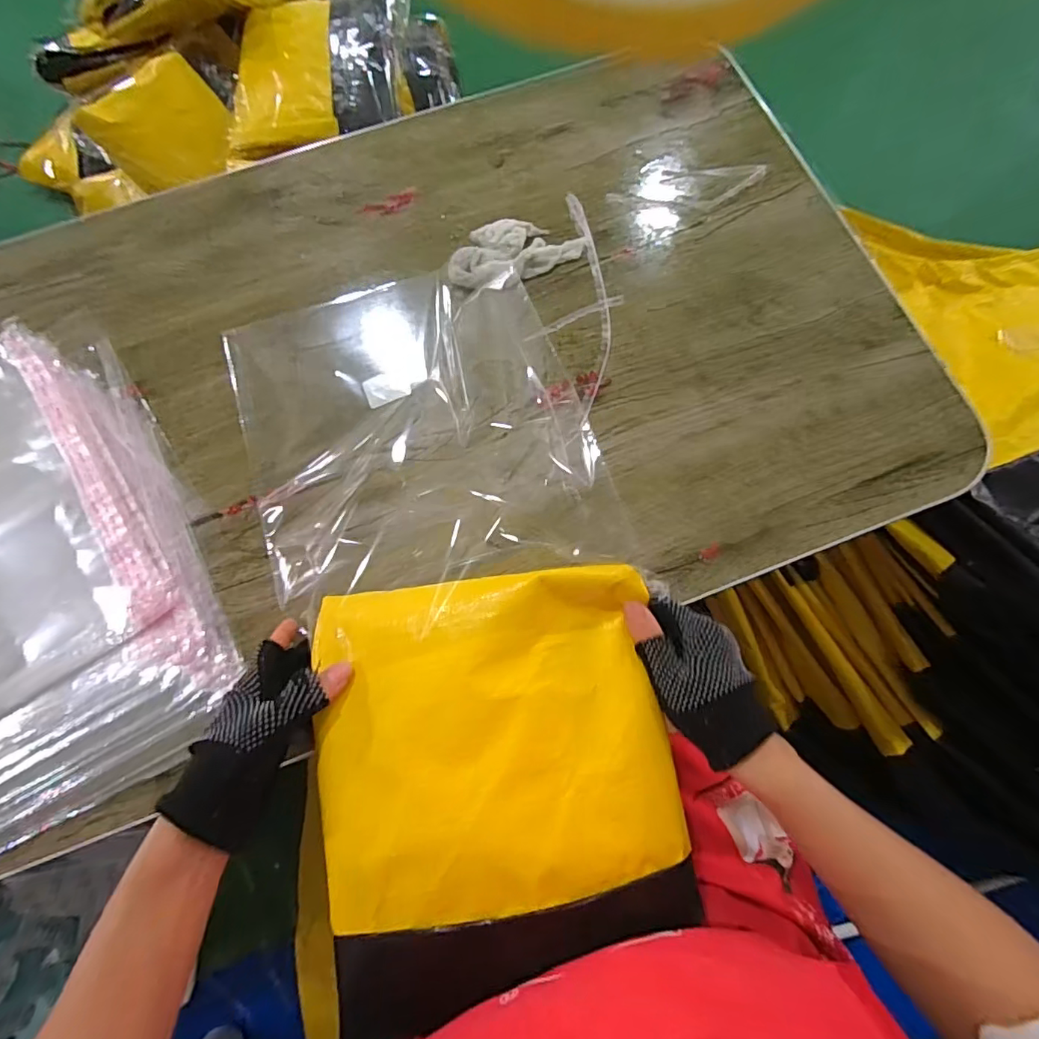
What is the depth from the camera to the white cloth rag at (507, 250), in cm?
52.3
